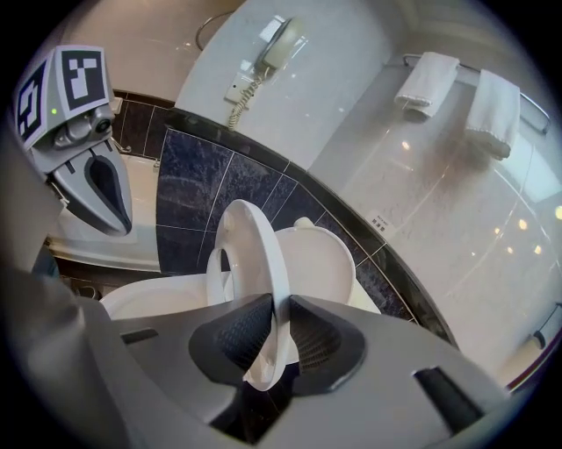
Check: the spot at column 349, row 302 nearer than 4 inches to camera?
No.
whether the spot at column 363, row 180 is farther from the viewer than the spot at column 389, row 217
Yes.
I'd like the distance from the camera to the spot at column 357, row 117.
Roughly 16.3 inches from the viewpoint.
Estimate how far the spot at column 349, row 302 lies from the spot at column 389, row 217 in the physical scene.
Roughly 11.3 inches.
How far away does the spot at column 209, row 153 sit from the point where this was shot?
Close to 15.1 inches.
